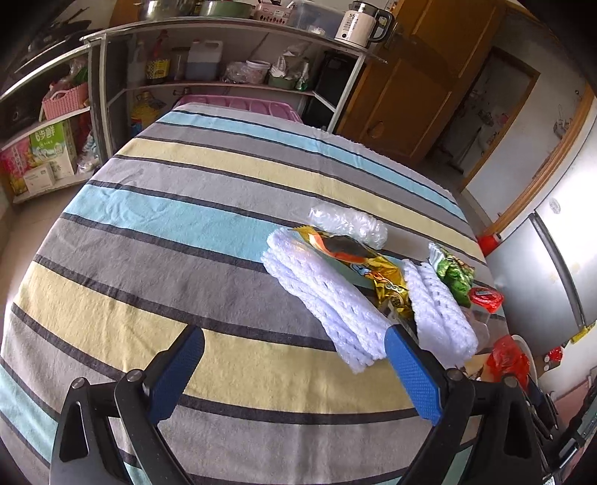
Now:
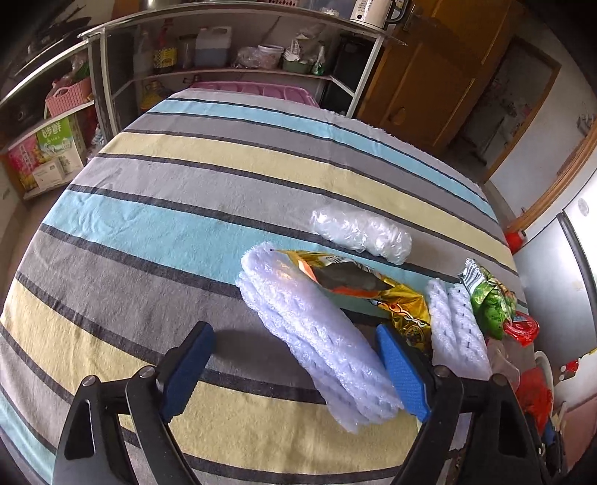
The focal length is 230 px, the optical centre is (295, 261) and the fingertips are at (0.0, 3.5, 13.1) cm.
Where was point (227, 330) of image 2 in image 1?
[252, 294]
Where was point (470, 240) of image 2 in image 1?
[439, 235]
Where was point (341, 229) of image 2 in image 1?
[333, 221]
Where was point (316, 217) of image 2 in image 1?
[314, 213]
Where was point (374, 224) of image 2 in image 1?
[358, 217]
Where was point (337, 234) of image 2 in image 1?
[330, 225]
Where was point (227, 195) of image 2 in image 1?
[241, 195]
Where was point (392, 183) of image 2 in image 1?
[371, 189]
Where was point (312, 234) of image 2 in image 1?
[310, 226]
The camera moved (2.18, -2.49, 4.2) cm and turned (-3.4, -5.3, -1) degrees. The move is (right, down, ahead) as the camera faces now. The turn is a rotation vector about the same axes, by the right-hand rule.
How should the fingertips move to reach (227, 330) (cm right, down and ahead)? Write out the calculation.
Same point in image 1: (252, 294)
Lens distortion: small
Without the rotation = (252, 294) rotated by (3.4, 5.3, 1) degrees = (273, 279)
Disparity in y = 279 - 330 = -51 px
Pixels from centre = 279 - 261 = 18 px
Depth = (focal length · move down - pixels from centre · move ahead) / disparity = (230 · (-2.49) - 18 · 4.2) / (-51) = (-572.7 - 75.6) / (-51) = -648.3 / (-51) = 12.7 cm
Right of the camera ≈ -4.0 cm
Down from the camera ≈ 4.1 cm
From the fingertips = (right, down, depth) - fingertips = (-4.0, 4.1, 12.7) - (0.0, 3.5, 13.1) = (-4.0, 0.6, -0.4) cm
Is that point where the fingertips would close? maybe
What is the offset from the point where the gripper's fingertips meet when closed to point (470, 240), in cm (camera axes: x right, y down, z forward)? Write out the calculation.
Same point in image 1: (439, 235)
Lens distortion: significant, but it mostly cancels in the depth
Without the rotation = (439, 235) rotated by (3.4, 5.3, 1) degrees = (473, 222)
Disparity in y = 222 - 240 = -18 px
Pixels from centre = 222 - 261 = -39 px
Depth = (focal length · move down - pixels from centre · move ahead) / disparity = (230 · (-2.49) - (-39) · 4.2) / (-18) = (-572.7 - (-163.8)) / (-18) = -408.9 / (-18) = 22.7 cm
Right of the camera ≈ 21.9 cm
Down from the camera ≈ -2.6 cm
From the fingertips = (right, down, depth) - fingertips = (21.9, -2.6, 22.7) - (0.0, 3.5, 13.1) = (21.9, -6.1, 9.6) cm
Is that point where the fingertips would close? no
